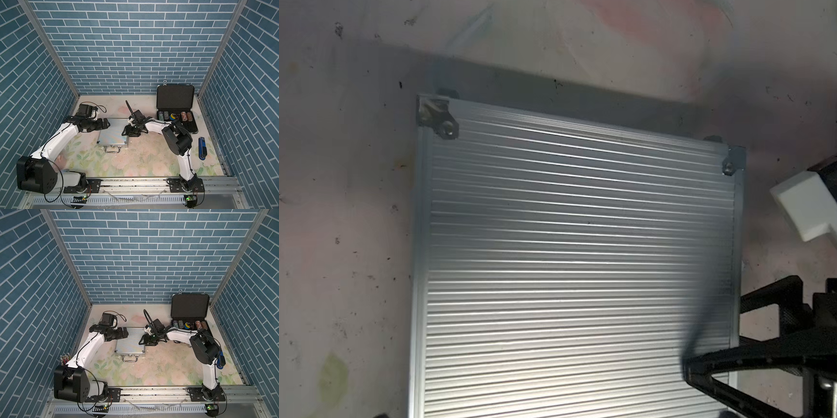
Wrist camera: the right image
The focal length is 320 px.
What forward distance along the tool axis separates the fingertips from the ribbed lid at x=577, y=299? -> 86 mm
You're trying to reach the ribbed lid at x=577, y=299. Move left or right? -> Right
